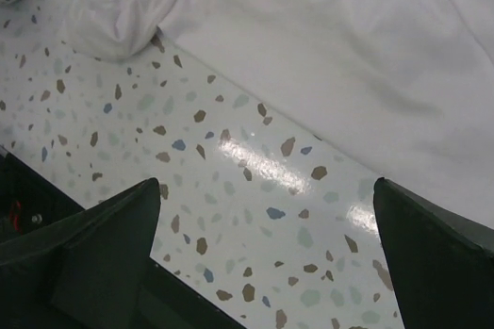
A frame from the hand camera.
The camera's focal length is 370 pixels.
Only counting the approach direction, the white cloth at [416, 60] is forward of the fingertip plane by 168 mm.
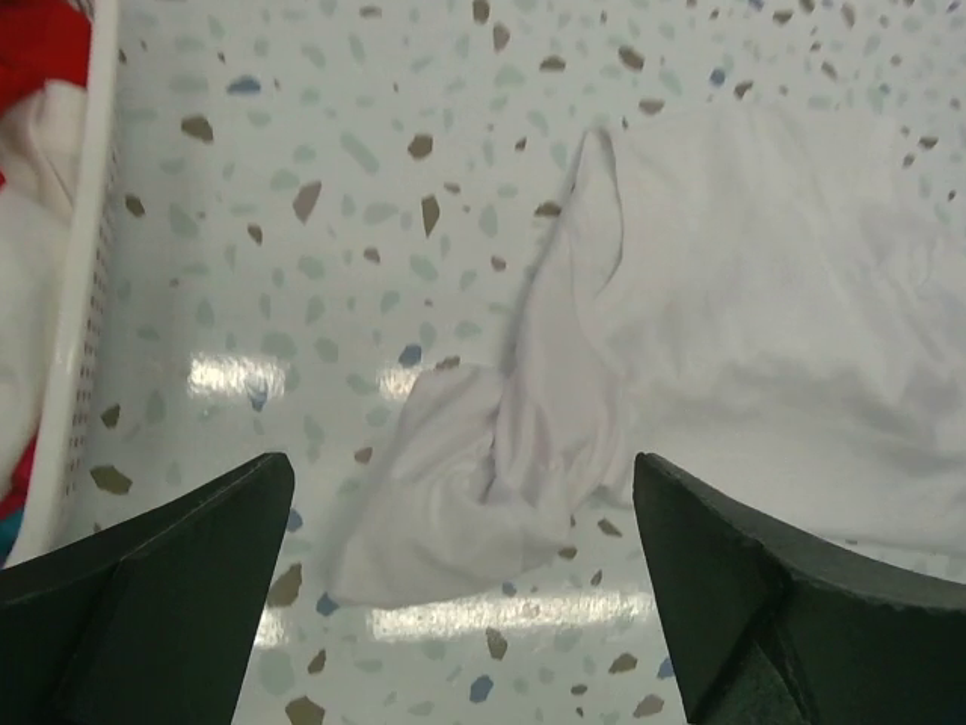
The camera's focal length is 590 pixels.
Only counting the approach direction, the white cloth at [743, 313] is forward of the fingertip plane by 222 mm.
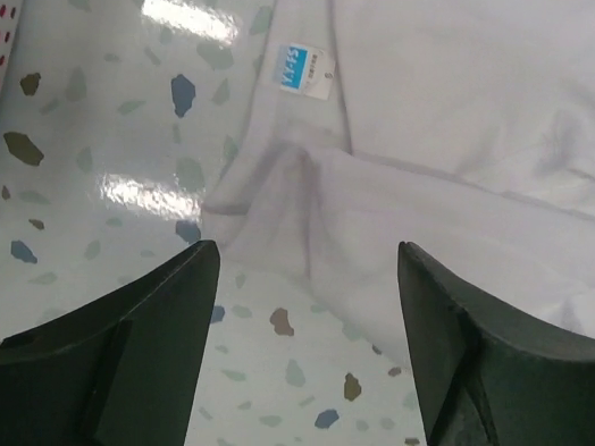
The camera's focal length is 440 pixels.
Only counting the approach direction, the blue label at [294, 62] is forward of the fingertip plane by 120 mm.
